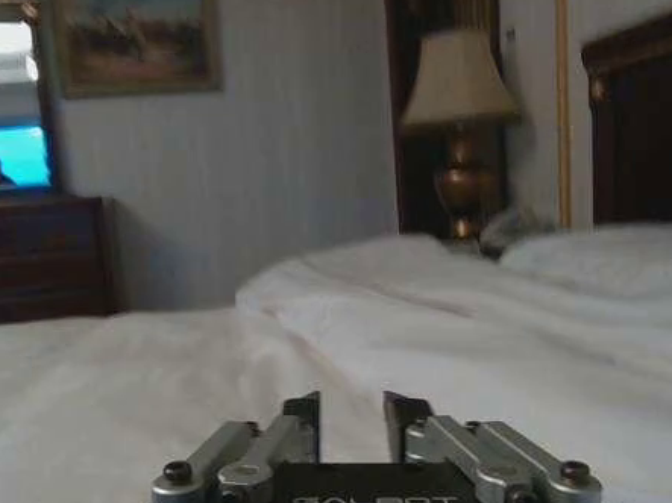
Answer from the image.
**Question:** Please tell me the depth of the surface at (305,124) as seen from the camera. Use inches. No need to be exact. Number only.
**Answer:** 130

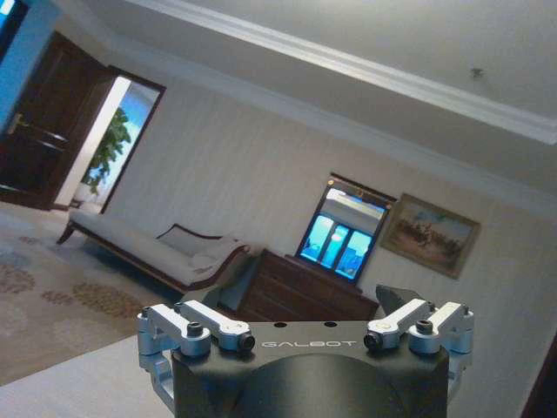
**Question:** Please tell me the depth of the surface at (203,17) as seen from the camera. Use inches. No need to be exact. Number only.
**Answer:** 118

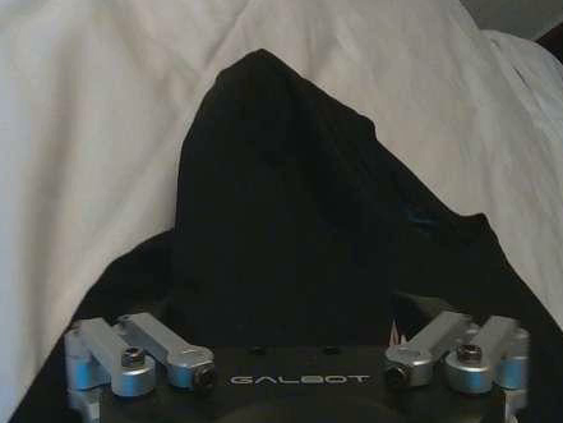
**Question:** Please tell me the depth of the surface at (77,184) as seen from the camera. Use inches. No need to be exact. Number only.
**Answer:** 8

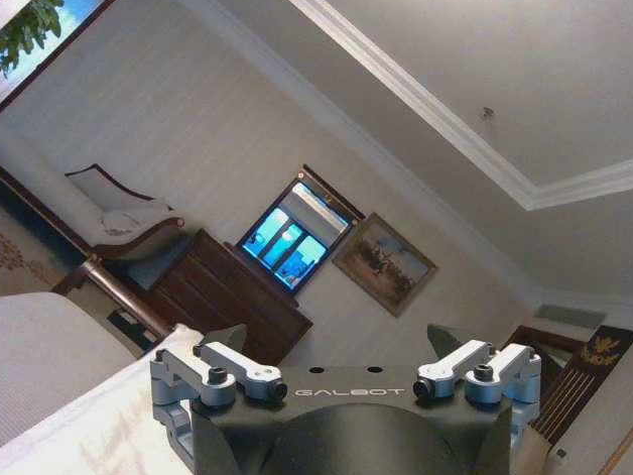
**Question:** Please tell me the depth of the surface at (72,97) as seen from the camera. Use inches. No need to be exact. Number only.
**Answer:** 139

